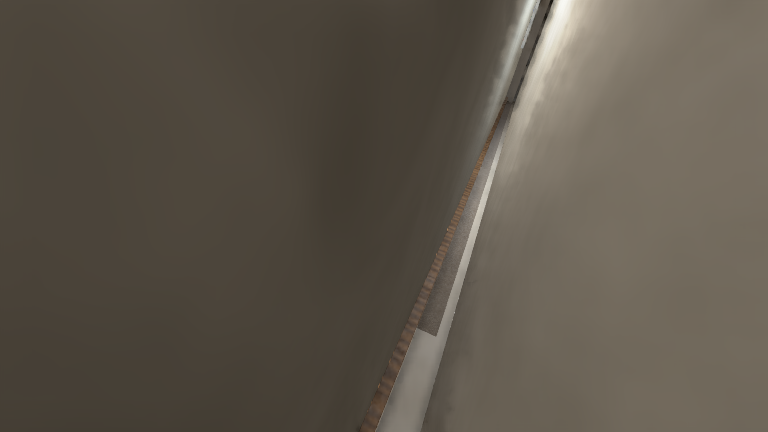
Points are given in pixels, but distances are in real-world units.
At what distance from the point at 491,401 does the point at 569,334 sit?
0.668ft

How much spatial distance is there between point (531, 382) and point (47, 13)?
14.50 inches

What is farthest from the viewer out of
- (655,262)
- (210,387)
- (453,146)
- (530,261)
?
(453,146)

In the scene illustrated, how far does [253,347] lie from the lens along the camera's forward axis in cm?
18.3

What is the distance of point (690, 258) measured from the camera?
15.1 cm

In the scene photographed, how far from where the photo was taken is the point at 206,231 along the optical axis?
119 millimetres

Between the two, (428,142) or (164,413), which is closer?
(164,413)

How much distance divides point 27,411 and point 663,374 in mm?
237

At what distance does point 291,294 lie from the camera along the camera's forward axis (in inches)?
8.10

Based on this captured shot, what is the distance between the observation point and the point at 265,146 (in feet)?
0.44

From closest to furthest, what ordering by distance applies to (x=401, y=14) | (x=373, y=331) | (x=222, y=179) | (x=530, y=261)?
1. (x=222, y=179)
2. (x=401, y=14)
3. (x=530, y=261)
4. (x=373, y=331)

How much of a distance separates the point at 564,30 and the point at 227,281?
1.58 meters

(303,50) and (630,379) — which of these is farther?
(630,379)

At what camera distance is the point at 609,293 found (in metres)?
0.21

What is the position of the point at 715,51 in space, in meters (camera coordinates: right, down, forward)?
(0.211, -0.105, 0.192)

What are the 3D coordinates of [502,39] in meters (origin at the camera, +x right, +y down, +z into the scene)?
(0.403, -0.600, 1.026)

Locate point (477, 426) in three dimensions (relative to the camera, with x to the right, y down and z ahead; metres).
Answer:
(0.128, 0.289, 0.414)

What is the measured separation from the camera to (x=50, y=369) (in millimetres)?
84

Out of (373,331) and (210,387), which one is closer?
(210,387)

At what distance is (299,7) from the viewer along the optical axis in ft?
0.41

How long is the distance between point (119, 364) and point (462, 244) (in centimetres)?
207.0

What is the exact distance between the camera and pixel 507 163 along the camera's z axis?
172.3cm

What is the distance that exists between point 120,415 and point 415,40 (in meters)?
0.30
